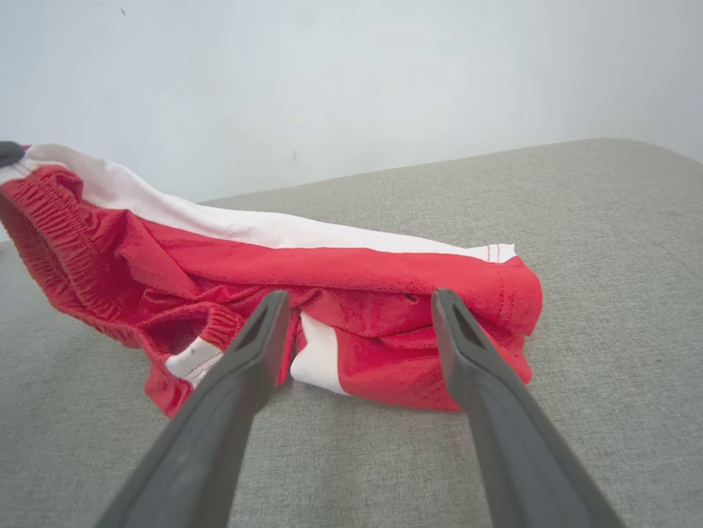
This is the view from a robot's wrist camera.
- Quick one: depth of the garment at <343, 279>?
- 194 mm from the camera.
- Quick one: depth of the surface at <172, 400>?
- 199 mm from the camera.
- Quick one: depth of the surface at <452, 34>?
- 541 mm from the camera.
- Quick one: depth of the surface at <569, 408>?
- 160 mm from the camera.
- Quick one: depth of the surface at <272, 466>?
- 170 mm from the camera.
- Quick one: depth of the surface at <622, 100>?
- 559 mm from the camera.
